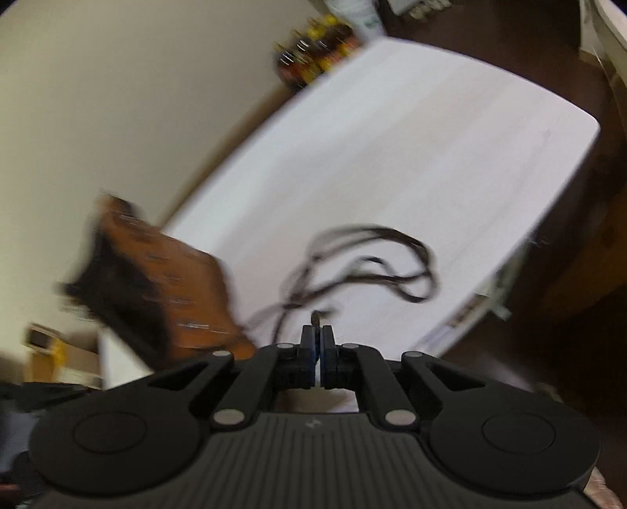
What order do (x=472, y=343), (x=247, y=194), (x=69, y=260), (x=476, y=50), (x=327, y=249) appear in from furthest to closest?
(x=69, y=260) → (x=476, y=50) → (x=472, y=343) → (x=247, y=194) → (x=327, y=249)

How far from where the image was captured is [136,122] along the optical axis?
4.065ft

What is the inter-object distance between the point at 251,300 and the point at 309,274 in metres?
0.073

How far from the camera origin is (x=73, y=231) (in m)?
1.302

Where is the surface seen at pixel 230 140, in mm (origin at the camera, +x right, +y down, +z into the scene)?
(-526, -801, 1671)

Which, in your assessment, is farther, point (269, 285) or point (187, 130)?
point (187, 130)

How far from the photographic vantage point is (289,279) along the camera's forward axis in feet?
0.927

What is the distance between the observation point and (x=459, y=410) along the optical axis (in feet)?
0.177

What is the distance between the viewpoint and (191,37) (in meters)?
1.109

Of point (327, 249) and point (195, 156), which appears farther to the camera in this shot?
point (195, 156)

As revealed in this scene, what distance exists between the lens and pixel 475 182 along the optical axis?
213mm

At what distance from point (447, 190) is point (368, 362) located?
19.7cm

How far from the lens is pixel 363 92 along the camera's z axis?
0.336 meters

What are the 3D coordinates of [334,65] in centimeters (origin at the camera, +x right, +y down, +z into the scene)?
(12.4, -118.4, 141.3)

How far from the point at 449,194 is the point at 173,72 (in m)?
1.645

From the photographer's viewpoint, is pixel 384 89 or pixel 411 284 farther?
pixel 384 89

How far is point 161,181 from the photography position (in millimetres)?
1546

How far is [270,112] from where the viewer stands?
5.554 ft

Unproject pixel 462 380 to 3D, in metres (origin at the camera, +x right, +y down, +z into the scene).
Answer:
(0.042, 0.032, 0.068)

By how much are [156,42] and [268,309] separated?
1.625 m

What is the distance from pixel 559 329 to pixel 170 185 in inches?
78.37

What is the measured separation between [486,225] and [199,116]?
1717 millimetres

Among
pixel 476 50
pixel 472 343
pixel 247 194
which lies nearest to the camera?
pixel 247 194
